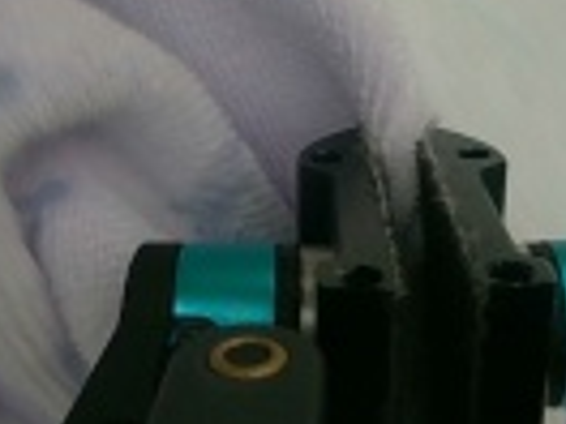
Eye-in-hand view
### How big is the depth gap between the spot at 203,182 and the spot at 289,387?
A: 10.5 centimetres B: 22.8 centimetres C: 4.9 centimetres
C

### Less than 10 centimetres from the camera: is that where the spot at 250,417 is?
A: Yes B: No
A

### What's the depth of the spot at 207,224 in this frame?
A: 11.5 centimetres B: 7.2 centimetres
A

### how far away is the spot at 392,57 from the camera in this shot
A: 11.2 centimetres B: 6.3 centimetres
A

### Does the spot at 400,233 or the spot at 473,417 sit farther from the camera?
A: the spot at 473,417 B: the spot at 400,233
B

